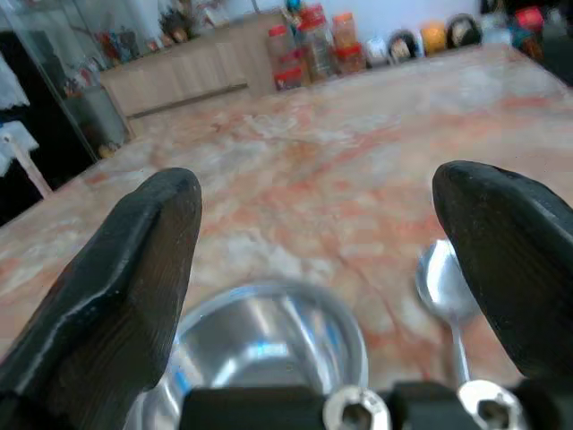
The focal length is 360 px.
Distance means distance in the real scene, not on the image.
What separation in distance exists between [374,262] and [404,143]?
0.23m

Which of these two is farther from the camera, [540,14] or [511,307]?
[540,14]

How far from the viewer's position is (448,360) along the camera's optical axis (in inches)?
7.86

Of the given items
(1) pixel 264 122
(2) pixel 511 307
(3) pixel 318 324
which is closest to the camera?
(2) pixel 511 307

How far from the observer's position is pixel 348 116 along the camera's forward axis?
2.012 ft

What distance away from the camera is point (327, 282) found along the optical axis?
28.2cm

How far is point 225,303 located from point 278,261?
3.97 inches

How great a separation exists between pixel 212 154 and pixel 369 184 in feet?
1.14

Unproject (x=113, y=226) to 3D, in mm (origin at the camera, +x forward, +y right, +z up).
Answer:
(66, -31, -3)

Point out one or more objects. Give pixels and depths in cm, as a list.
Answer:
- metal spoon (447, 300): 21.8 cm

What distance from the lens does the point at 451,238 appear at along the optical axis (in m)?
0.09

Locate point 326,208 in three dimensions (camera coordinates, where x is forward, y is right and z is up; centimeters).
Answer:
(37.9, 4.5, 0.0)

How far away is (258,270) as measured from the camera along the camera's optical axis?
32.1cm

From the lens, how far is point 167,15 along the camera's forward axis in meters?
1.32

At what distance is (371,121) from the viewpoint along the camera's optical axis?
1.840 feet

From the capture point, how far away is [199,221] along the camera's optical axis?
9.9 centimetres

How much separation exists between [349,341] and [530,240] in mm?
155

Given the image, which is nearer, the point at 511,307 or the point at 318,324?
the point at 511,307
